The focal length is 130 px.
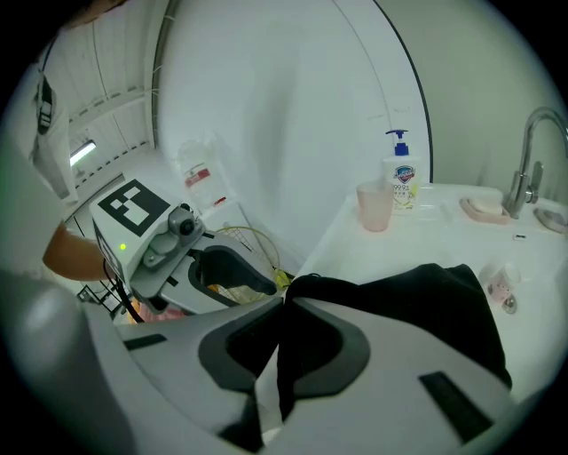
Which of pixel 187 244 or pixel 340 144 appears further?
pixel 340 144

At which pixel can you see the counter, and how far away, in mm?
[373, 249], 239 mm

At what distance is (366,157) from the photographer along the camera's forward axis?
0.33 metres

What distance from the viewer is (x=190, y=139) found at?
35.34 inches

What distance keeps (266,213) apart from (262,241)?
0.31 metres

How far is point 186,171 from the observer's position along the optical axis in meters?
0.75

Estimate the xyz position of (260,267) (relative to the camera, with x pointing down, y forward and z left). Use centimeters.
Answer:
(4.4, 15.6, 3.0)

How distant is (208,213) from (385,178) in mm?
998

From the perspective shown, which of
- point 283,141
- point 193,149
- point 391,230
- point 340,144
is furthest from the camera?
point 193,149

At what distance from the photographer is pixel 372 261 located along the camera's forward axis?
21.8 centimetres

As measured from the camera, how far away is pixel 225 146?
685mm

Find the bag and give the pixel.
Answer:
(417,302)

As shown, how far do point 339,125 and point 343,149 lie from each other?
7.3 cm

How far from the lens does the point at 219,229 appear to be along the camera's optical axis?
2.930 ft

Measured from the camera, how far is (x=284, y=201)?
659mm

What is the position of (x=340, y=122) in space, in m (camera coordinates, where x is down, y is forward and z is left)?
(-0.317, 0.311, -0.159)

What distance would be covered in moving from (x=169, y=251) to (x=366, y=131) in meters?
0.48

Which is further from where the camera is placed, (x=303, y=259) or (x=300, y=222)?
(x=303, y=259)

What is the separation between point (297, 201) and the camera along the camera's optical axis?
606mm
